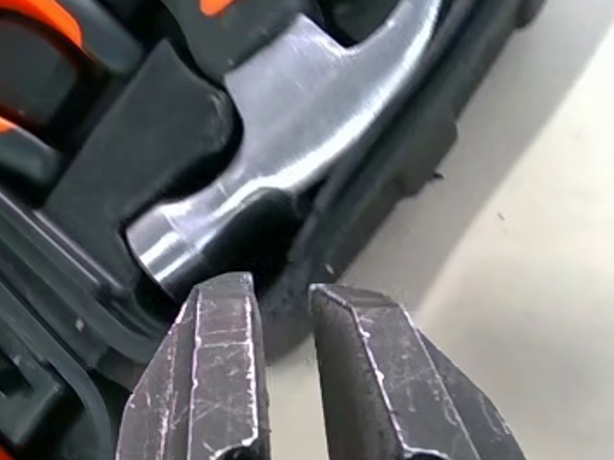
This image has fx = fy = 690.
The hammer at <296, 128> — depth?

0.144 m

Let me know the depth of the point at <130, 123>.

0.166 m

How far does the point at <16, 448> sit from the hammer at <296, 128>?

0.099 m

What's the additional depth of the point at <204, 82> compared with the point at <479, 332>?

0.025 m

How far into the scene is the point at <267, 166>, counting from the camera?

0.143 m

